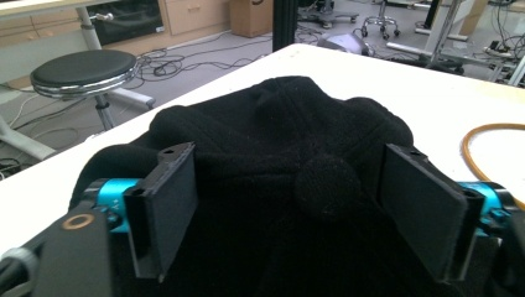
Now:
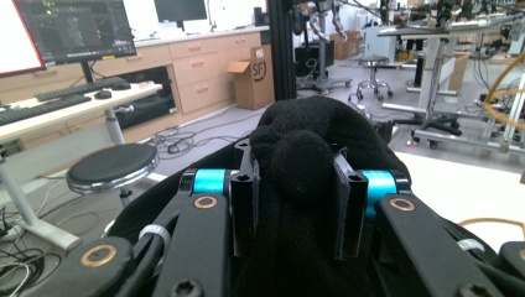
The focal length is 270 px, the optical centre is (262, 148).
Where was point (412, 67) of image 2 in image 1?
[426, 7]
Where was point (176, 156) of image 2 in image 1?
[163, 79]
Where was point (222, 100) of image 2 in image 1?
[215, 24]
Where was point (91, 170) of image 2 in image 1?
[59, 71]
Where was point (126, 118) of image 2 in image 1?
[107, 32]
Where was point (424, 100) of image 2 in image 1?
[431, 43]
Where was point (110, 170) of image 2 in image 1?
[82, 73]
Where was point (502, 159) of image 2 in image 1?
hidden
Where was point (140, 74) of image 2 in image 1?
out of view
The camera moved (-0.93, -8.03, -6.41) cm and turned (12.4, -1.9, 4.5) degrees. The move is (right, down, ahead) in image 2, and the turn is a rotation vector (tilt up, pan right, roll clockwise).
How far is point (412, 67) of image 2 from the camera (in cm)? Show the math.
Match in image 1: (426, 7)
Lens distortion: small
With the camera's turn undone = (426, 7) rotated by (-12.4, 1.9, -4.5) degrees = (415, 61)
Disparity in y = 61 − 67 = -6 px, too small to triangulate
Estimated depth ≈ 408.6 cm
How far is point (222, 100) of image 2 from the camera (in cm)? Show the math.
Match in image 1: (215, 24)
Lens distortion: small
With the camera's turn undone = (215, 24) rotated by (-12.4, 1.9, -4.5) degrees = (220, 93)
Disparity in y = 93 − 100 = -7 px, too small to triangulate
Estimated depth ≈ 314.8 cm
